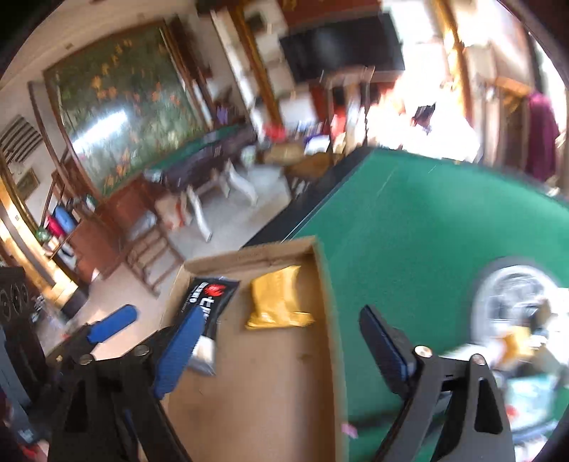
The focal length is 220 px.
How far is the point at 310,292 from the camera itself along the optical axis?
0.25m

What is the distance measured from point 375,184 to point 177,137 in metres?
2.94

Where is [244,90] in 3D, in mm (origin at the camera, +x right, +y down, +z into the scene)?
(-477, -2012, 2309)

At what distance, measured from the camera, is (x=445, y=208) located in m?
0.29

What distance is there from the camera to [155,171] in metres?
1.46

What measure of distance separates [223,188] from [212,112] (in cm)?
141.0

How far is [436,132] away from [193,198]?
2.02m

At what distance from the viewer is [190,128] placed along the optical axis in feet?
8.44

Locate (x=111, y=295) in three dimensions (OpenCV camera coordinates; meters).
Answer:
(-1.804, 0.536, 1.779)

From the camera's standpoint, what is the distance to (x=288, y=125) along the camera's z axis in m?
2.53

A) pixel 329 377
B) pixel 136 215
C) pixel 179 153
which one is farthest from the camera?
pixel 136 215

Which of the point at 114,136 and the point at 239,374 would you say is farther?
the point at 114,136

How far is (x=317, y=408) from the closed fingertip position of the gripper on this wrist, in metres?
0.12

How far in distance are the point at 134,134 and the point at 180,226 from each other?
4.538 ft

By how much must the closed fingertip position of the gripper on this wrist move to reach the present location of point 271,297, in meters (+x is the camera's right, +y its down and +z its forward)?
(-0.011, 0.021, 0.107)

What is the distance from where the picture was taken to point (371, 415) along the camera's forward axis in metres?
0.14

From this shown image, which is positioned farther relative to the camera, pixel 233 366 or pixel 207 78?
pixel 207 78

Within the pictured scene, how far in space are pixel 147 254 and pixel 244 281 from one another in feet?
6.69

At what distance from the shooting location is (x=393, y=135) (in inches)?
59.70

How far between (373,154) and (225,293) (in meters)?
0.50

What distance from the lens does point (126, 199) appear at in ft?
6.86

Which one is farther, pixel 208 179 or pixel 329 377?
pixel 208 179

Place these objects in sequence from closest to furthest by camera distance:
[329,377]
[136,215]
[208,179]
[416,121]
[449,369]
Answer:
[449,369]
[329,377]
[416,121]
[208,179]
[136,215]

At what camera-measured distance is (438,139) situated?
118.7 cm

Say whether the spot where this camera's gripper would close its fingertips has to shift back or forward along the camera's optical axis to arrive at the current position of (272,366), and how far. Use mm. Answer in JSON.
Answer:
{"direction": "forward", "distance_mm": 70}

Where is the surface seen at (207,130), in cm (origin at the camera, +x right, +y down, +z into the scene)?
(-107.5, -167.8, 275.6)

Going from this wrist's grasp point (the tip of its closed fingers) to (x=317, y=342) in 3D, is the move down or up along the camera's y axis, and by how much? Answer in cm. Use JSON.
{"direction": "down", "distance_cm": 6.4}
